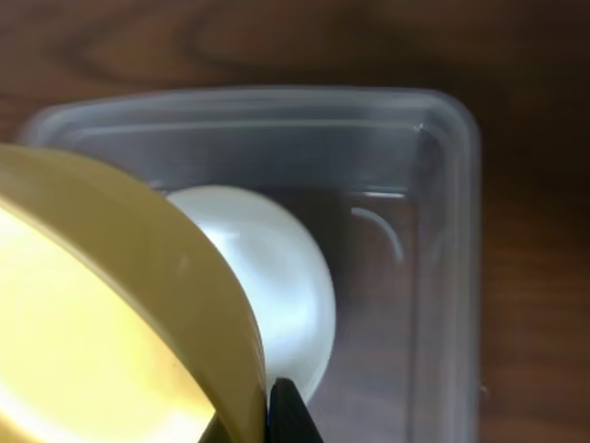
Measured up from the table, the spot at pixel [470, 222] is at 0 centimeters.
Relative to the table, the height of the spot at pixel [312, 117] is 9 centimeters.
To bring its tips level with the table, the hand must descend 16 centimeters.
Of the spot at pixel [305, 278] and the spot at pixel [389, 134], the spot at pixel [389, 134] is higher.
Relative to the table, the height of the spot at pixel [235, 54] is 0 centimeters.
